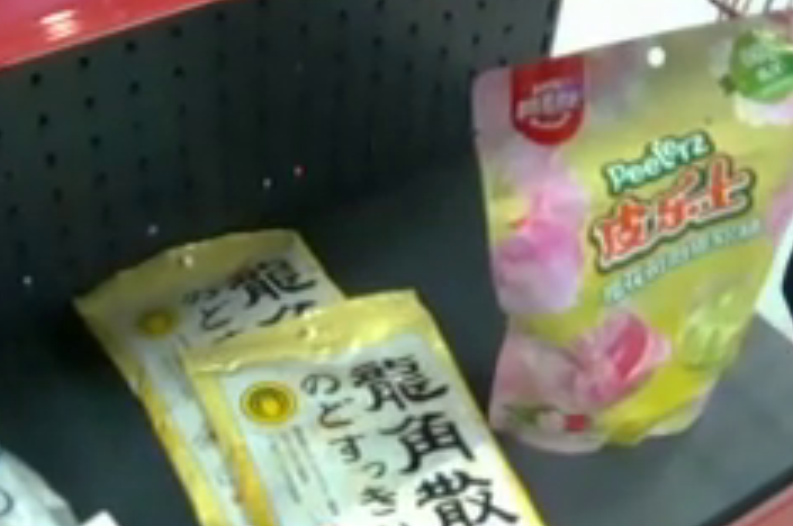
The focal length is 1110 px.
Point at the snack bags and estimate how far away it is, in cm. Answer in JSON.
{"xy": [372, 473], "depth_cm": 51.8}
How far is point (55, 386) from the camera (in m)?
0.585
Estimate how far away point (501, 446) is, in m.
0.562
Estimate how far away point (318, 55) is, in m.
0.610
